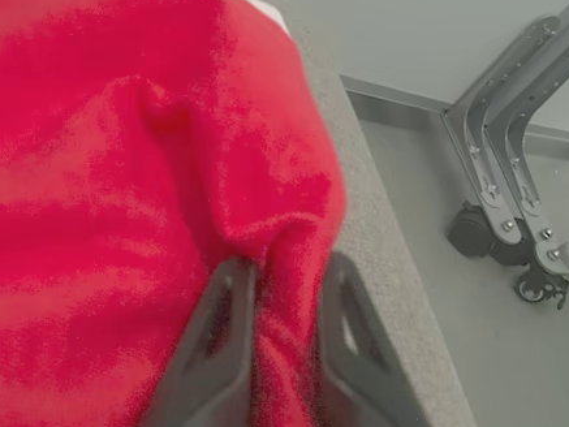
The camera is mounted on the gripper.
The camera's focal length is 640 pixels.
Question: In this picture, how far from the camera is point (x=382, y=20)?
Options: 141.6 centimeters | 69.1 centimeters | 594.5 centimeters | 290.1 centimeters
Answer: 69.1 centimeters

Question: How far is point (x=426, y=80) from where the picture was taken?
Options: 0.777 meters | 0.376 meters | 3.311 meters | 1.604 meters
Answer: 0.777 meters

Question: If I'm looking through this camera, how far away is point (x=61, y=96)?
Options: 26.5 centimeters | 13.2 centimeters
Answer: 13.2 centimeters

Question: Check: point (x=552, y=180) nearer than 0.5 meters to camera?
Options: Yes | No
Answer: No

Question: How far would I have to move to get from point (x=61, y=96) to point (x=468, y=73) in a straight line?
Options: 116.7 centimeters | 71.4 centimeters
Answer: 71.4 centimeters

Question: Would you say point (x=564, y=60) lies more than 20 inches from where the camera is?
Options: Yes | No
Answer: Yes

